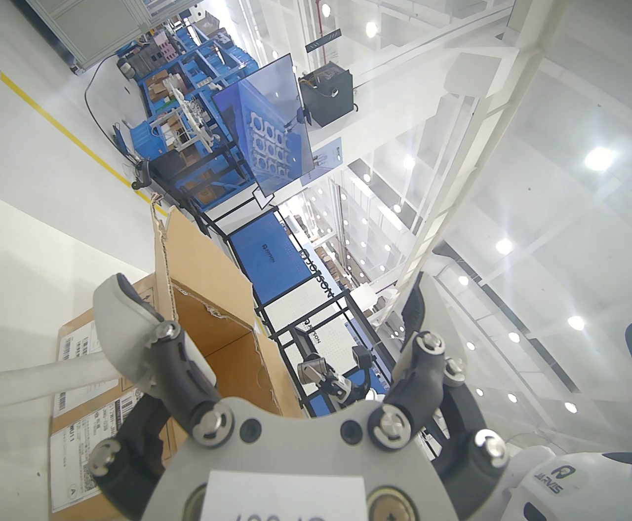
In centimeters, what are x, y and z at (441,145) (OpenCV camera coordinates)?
(254.3, -218.0, 417.7)

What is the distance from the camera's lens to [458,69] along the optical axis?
2681 mm

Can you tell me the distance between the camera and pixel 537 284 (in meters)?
3.973

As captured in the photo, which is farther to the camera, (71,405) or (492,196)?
(492,196)

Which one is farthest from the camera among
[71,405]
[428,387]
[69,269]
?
[69,269]

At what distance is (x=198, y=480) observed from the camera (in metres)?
0.054

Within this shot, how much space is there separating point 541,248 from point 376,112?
3.482 metres

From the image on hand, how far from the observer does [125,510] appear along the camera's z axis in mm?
61

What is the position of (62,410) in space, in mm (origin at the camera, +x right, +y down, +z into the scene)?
(-290, 176, 258)

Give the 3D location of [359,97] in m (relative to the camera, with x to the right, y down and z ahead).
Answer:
(0.793, -2.320, 3.184)

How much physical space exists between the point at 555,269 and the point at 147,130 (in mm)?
6271

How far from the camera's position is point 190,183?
9.738 feet

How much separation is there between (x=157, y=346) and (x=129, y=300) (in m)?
0.026

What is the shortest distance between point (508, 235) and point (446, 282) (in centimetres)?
225.2

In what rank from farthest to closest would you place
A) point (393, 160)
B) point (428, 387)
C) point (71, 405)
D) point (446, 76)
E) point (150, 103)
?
point (393, 160)
point (150, 103)
point (446, 76)
point (71, 405)
point (428, 387)

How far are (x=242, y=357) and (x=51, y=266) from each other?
1.245 feet

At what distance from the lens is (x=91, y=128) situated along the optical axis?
1901mm

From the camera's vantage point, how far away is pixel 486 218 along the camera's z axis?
433.1cm

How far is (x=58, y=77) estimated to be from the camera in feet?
5.517

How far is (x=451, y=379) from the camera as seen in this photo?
0.266 ft

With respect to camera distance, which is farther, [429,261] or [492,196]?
[429,261]

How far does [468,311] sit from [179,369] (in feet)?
23.639
